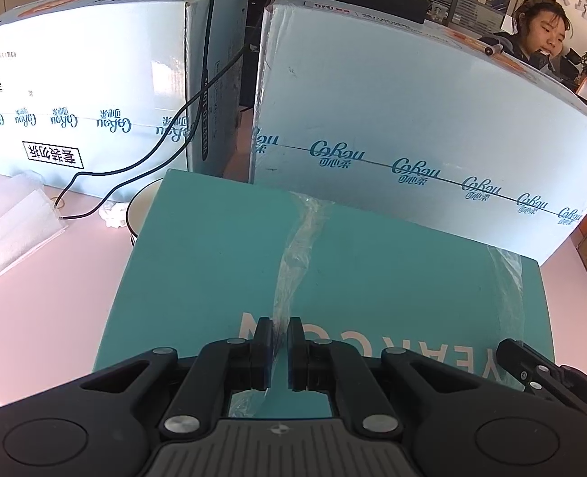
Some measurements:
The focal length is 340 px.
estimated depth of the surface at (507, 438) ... 0.05 m
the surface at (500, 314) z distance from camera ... 0.19 m
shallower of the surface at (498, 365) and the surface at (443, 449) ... The surface at (443, 449)
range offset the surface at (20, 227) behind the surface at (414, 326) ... 0.15 m
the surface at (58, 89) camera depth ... 0.28 m
